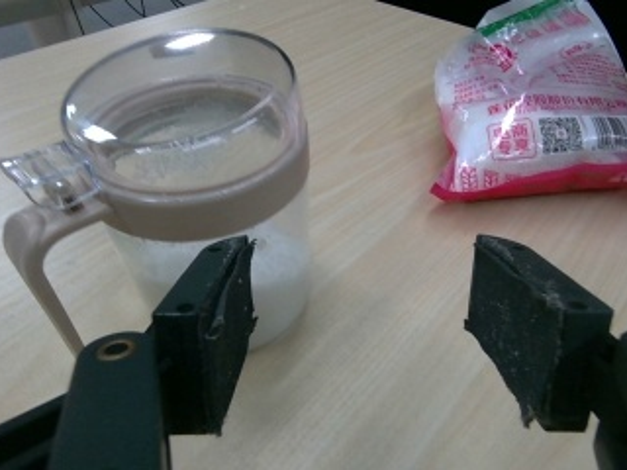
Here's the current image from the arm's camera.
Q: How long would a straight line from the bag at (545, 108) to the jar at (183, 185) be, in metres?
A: It comes to 0.214 m.
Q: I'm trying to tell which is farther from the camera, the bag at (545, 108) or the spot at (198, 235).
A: The bag at (545, 108) lies farther out.
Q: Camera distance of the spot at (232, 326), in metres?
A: About 0.083 m.
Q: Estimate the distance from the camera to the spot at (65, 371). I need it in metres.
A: Close to 0.184 m.
